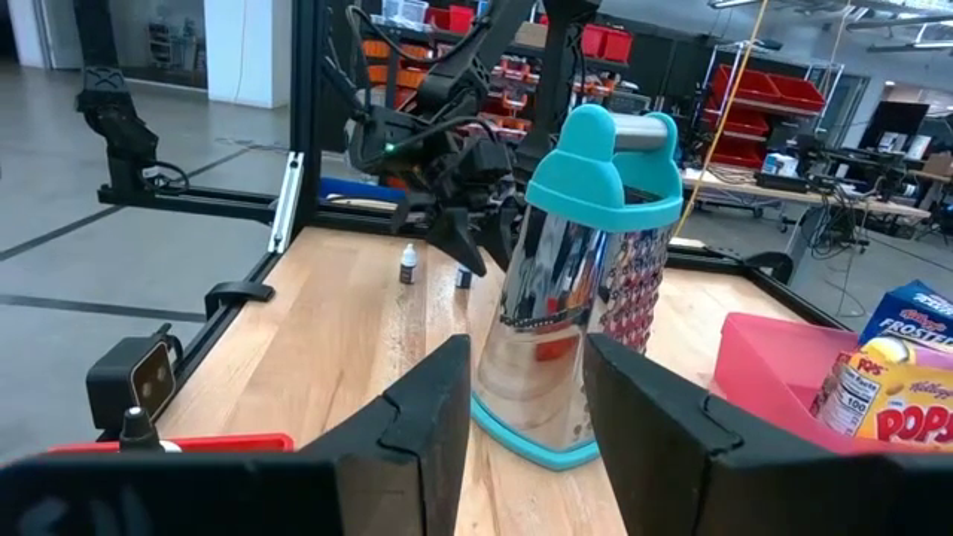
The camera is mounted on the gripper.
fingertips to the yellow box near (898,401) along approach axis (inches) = 6.9
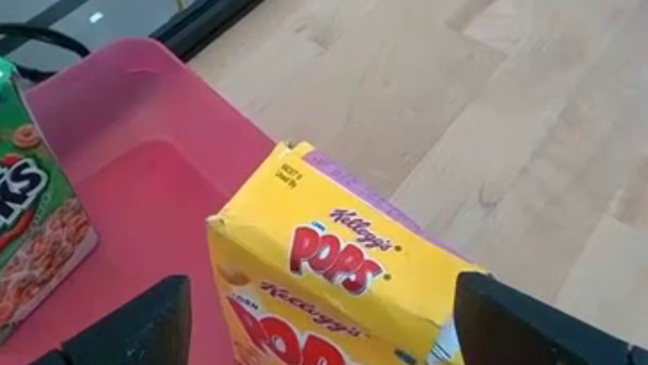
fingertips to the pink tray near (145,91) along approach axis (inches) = 8.3
